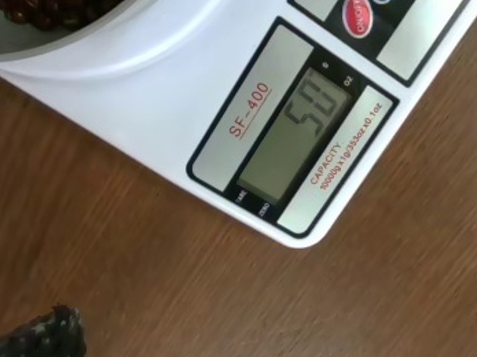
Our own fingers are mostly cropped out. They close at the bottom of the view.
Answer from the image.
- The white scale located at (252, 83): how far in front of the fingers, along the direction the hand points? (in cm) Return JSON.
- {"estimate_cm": 9.3}
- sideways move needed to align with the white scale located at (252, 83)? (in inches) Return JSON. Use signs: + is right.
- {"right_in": -0.7}
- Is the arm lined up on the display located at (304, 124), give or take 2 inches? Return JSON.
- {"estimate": true}
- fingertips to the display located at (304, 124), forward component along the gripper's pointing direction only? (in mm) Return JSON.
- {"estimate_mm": 93}
